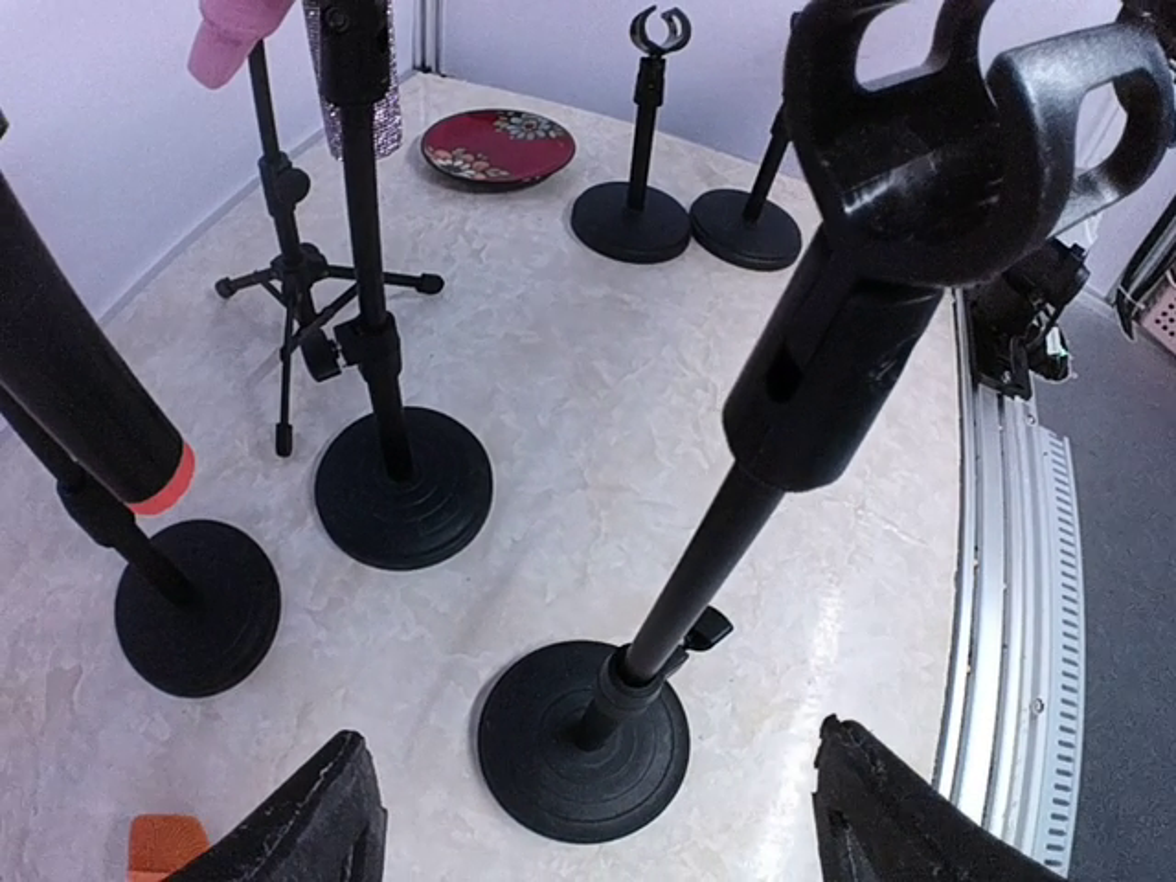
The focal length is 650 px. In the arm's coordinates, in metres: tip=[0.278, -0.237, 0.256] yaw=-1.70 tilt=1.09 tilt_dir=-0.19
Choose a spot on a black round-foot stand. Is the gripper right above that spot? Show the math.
Black round-foot stand: pixel (574, 794)
Going straight down, the gripper lands at: (543, 825)
Error right in the image ≈ 0.015 m
Error up in the image ≈ 0.016 m
Image right, in the arm's axes = (cos(yaw), sin(yaw)) = (cos(-1.70), sin(-1.70)) = (-0.129, -0.992)
Image up, in the arm's axes = (-sin(yaw), cos(yaw)) = (0.992, -0.129)
Move = error right × image right + error up × image up = 0.015 × (-0.129, -0.992) + 0.016 × (0.992, -0.129) = (0.014, -0.017) m
Goal = tip + move = (0.278, -0.237) + (0.014, -0.017) = (0.292, -0.254) m
Length of the move = √(0.014² + (-0.017)²) = 0.022 m
Lined up (within 0.02 m)? 0.022 ≥ 0.02, so no
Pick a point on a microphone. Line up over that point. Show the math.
Microphone: pixel (390, 124)
Going straight down, the gripper lands at: (543, 825)
Error right in the image ≈ -0.086 m
Error up in the image ≈ 0.261 m
Image right, in the arm's axes = (cos(yaw), sin(yaw)) = (cos(-1.70), sin(-1.70)) = (-0.129, -0.992)
Image up, in the arm's axes = (-sin(yaw), cos(yaw)) = (0.992, -0.129)
Move = error right × image right + error up × image up = -0.086 × (-0.129, -0.992) + 0.261 × (0.992, -0.129) = (0.270, 0.052) m
Goal = tip + move = (0.278, -0.237) + (0.270, 0.052) = (0.548, -0.185) m
Length of the move = √(0.270² + 0.052²) = 0.275 m
Lined up before the move (within 0.02 m)? 0.275 ≥ 0.02, so no
